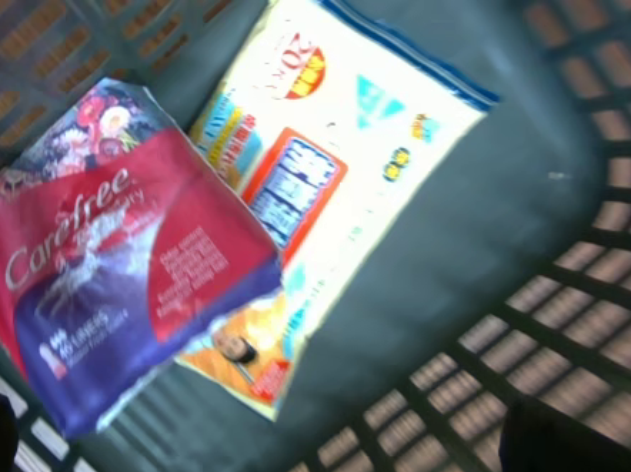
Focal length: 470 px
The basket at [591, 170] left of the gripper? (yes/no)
no
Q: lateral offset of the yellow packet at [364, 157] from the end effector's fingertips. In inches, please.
2.4 right
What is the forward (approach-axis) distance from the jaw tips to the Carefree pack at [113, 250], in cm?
11.3
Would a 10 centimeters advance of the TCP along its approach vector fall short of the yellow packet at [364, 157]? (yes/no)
yes
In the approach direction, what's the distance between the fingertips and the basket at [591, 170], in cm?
19.7
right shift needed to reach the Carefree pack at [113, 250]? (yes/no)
no
